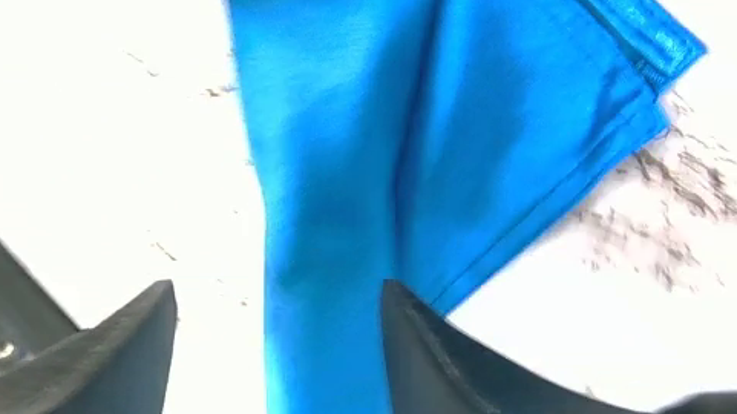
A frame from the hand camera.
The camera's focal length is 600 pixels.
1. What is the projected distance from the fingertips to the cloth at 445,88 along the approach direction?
roughly 51 millimeters
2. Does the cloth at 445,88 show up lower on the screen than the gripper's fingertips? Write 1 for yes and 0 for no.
0
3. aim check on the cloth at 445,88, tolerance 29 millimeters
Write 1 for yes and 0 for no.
0
